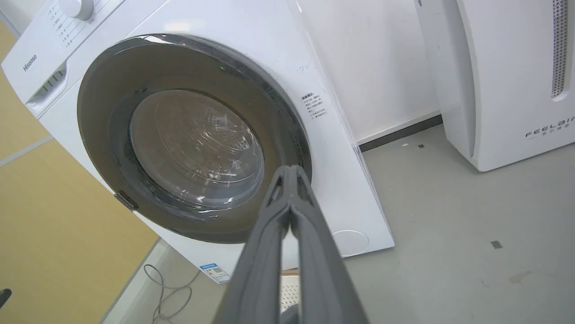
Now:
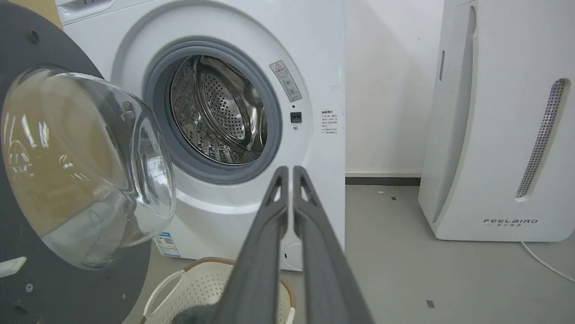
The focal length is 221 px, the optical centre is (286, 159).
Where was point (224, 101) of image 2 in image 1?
[217, 119]
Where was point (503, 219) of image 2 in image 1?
[547, 126]
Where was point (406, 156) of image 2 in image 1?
[418, 97]
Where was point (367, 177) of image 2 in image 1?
[385, 134]
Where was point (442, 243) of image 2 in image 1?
[488, 175]
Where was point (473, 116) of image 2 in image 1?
[471, 29]
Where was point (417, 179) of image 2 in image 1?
[438, 116]
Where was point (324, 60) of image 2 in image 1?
[280, 45]
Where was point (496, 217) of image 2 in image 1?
[538, 127]
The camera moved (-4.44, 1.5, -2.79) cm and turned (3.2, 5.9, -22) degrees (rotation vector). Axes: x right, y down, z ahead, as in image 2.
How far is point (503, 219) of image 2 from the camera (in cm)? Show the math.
In image 1: (547, 126)
Lens distortion: too large to triangulate
Depth ≈ 60.6 cm
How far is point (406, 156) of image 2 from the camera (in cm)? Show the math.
In image 1: (418, 97)
Lens distortion: small
With the camera's turn undone = (418, 97) rotated by (-3.2, -5.9, 22) degrees = (399, 159)
Shift in x = 399 - 406 = -7 px, too small to triangulate
Depth ≈ 92.9 cm
